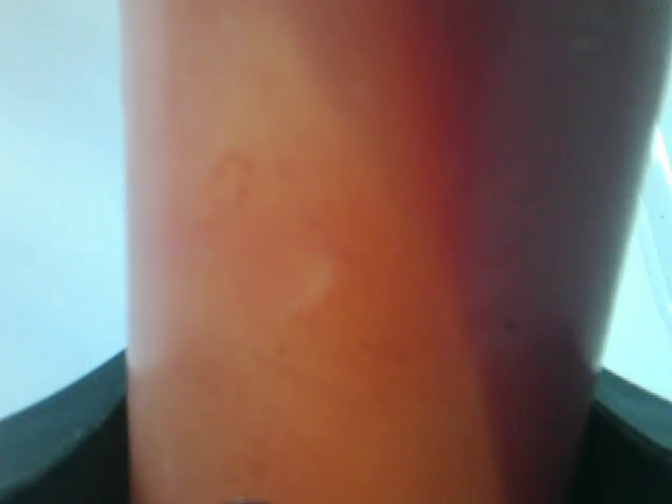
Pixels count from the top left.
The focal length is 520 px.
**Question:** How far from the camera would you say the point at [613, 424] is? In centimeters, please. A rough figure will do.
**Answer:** ~8 cm

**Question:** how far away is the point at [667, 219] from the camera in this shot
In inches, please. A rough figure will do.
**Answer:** ~9 in

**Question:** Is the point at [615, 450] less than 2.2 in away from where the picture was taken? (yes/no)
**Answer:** No

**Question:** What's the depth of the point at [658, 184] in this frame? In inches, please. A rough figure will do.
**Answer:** ~9 in

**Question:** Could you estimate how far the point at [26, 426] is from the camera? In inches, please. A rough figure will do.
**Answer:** ~3 in

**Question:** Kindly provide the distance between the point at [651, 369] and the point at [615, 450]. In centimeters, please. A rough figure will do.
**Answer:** ~18 cm

